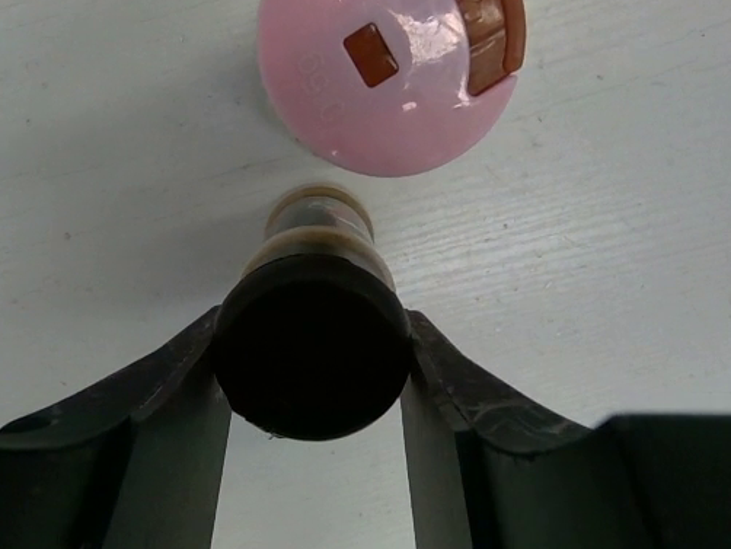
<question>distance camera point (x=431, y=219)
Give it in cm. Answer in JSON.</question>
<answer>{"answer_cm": 21.7}</answer>
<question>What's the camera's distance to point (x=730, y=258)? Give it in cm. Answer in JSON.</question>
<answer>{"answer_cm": 23.2}</answer>
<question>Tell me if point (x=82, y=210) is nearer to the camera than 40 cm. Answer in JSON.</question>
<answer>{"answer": true}</answer>
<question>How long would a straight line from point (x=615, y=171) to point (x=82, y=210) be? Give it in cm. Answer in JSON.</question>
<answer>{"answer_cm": 19.9}</answer>
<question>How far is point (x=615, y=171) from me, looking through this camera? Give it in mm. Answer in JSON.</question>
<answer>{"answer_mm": 217}</answer>
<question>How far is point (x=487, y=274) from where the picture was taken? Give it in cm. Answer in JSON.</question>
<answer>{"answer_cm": 22.5}</answer>
